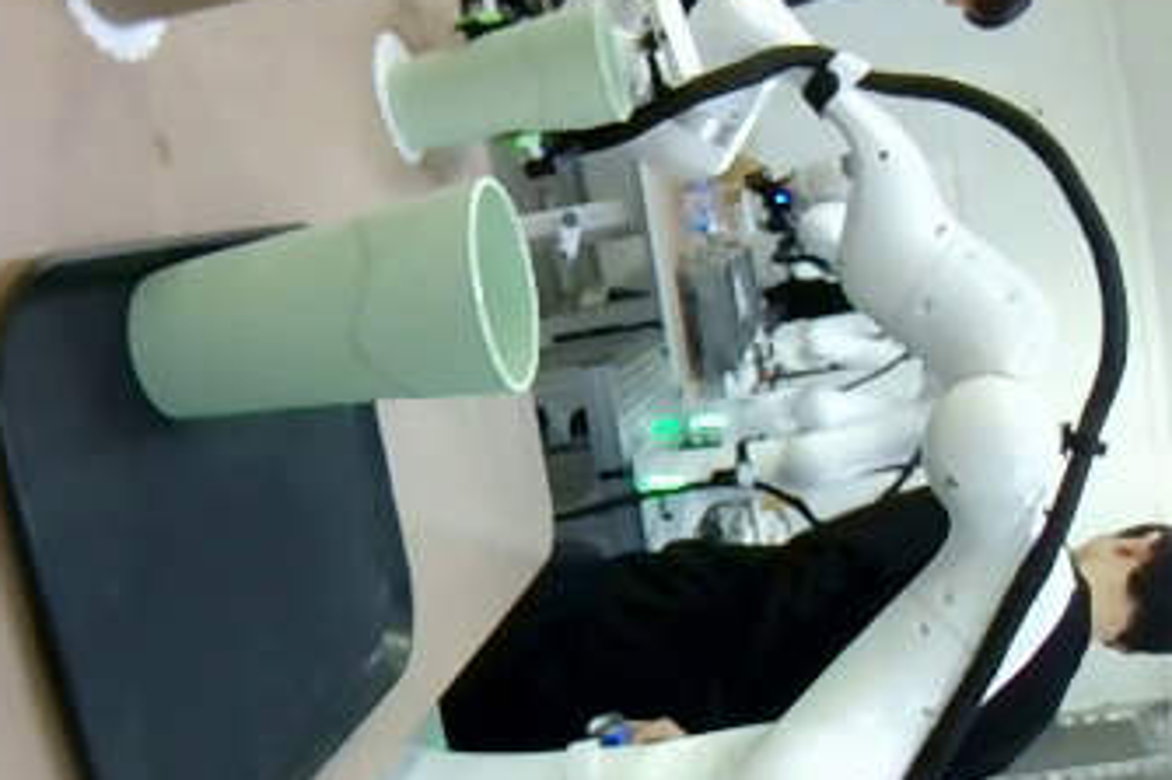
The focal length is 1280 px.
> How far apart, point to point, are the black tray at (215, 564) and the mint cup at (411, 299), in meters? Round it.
0.18
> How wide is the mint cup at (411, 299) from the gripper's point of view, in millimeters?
73
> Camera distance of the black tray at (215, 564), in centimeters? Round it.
57
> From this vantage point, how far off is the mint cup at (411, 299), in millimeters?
472
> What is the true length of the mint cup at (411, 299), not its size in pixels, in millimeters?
175
